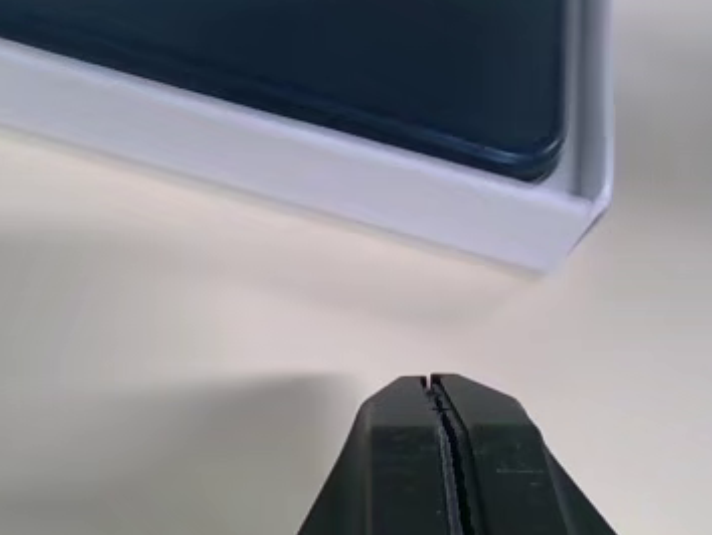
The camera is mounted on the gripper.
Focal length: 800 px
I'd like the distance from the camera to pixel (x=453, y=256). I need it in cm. 14.8 cm
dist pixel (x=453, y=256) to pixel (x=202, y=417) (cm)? 5.7 cm
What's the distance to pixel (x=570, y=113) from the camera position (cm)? 15.8 cm
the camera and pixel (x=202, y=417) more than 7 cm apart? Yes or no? yes
